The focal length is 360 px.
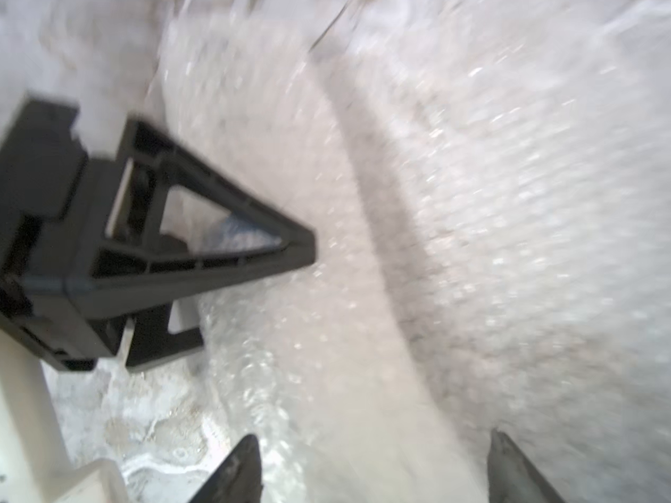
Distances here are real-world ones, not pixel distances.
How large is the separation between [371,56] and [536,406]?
0.23 meters

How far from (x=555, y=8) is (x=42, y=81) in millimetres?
424

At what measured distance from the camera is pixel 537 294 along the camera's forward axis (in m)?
0.18

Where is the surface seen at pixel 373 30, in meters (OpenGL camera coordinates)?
(0.029, 0.152, -0.261)

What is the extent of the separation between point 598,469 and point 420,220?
0.14 meters

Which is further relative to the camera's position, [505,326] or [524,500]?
[505,326]

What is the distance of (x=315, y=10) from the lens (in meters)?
0.28

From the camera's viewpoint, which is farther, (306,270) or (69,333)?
(306,270)

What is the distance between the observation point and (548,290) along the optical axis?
6.87 inches

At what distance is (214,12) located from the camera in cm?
31.5

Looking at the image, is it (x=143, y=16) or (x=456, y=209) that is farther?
(x=143, y=16)

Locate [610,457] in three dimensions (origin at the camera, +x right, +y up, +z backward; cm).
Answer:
(12.3, -8.6, -14.7)

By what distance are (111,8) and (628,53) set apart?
1.405 ft

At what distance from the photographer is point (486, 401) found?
16.8 centimetres

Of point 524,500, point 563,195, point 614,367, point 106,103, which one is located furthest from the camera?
point 106,103

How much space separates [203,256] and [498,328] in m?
0.14

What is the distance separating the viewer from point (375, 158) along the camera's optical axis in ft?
0.75

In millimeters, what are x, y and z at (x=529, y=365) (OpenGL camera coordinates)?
(96, -53, -167)

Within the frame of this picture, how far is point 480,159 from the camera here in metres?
0.21

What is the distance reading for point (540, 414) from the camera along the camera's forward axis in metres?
0.16

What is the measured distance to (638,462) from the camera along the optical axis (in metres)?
0.14

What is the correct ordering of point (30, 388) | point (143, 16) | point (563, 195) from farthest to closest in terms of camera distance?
1. point (143, 16)
2. point (563, 195)
3. point (30, 388)

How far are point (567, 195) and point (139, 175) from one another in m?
0.20
